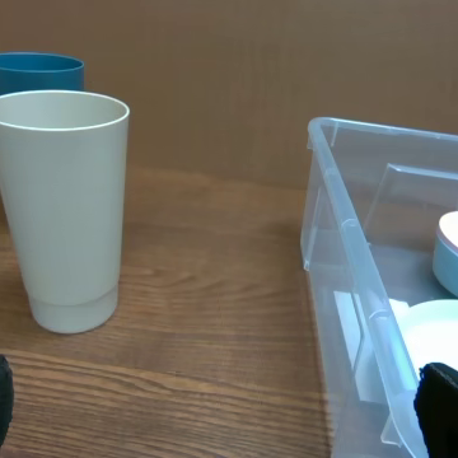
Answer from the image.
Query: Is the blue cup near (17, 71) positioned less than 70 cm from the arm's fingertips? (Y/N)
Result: Y.
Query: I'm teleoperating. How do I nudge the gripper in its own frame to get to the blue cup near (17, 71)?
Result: 16.8 cm to the left, 4.0 cm up and 29.5 cm forward.
